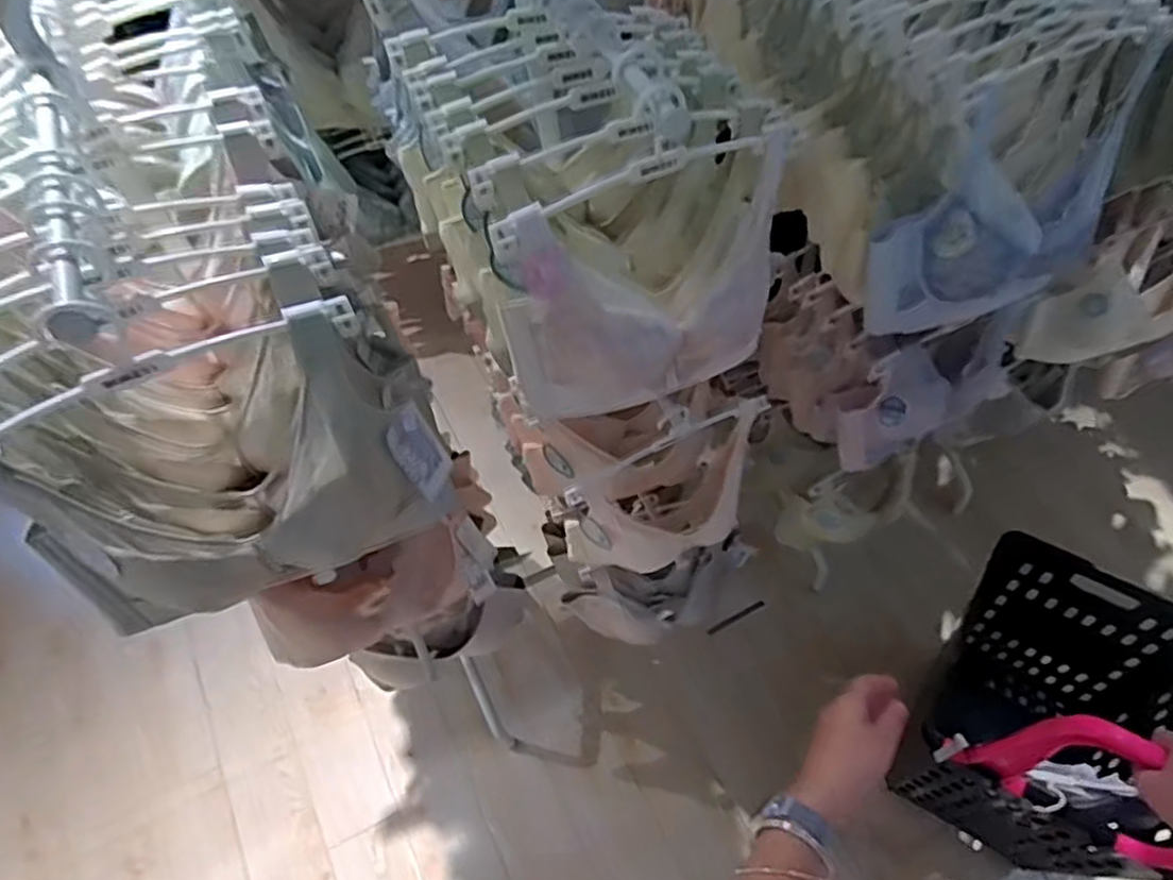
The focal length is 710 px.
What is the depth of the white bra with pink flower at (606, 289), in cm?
62.9
